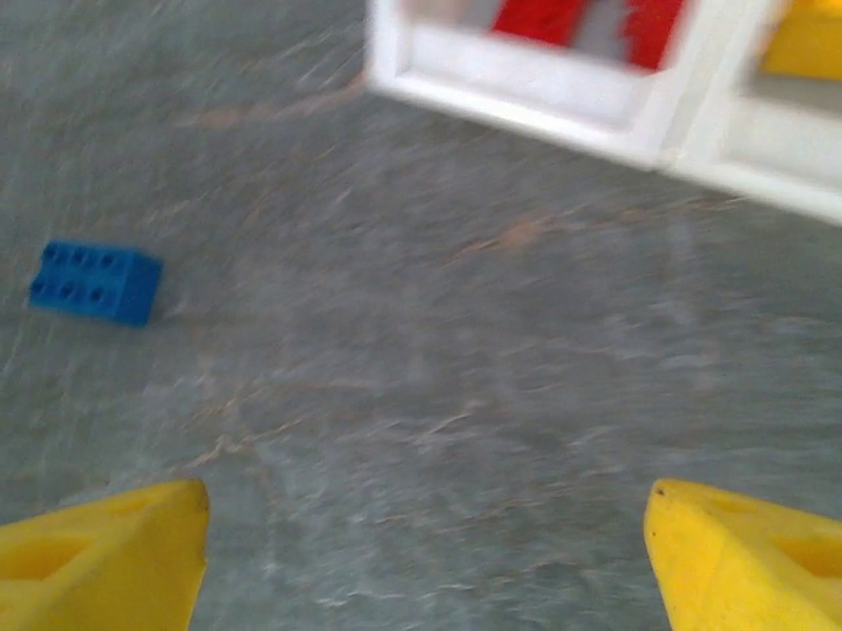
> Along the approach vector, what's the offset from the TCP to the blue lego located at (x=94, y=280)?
That'd be 14.0 centimeters.
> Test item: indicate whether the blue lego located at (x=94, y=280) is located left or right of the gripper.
left
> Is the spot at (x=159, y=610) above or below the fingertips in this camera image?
In the camera image, the spot at (x=159, y=610) is below the fingertips.
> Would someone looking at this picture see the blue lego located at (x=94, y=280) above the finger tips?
Yes.
